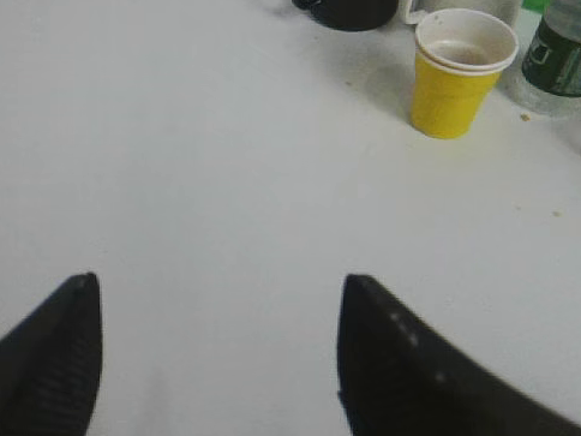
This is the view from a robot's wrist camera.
If the camera were level and pointing due north, would the yellow cup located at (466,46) be toward the west or east?

East

If the picture stays fixed, which way must the frame move to put the yellow cup in the centre, right or left?

Right

